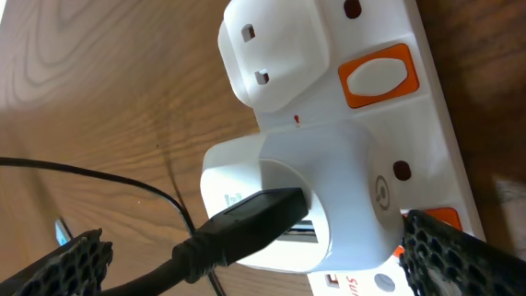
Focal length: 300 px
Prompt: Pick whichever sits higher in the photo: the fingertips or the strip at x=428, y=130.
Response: The strip at x=428, y=130.

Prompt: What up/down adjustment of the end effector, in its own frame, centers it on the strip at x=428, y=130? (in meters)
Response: Up 0.03 m.

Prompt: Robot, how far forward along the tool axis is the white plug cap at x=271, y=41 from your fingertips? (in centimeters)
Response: 4 cm.

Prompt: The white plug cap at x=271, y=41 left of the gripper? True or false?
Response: False.

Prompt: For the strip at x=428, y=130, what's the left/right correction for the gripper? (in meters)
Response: Right 0.06 m.

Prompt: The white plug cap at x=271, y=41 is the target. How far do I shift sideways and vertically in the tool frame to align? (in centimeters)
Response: Right 1 cm; up 6 cm.

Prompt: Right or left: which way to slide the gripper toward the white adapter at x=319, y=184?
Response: Right.

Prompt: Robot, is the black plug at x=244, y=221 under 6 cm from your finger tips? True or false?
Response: True.

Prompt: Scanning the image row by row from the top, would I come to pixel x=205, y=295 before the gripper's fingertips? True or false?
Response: False.

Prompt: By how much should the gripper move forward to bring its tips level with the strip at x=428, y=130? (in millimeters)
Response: 14 mm.

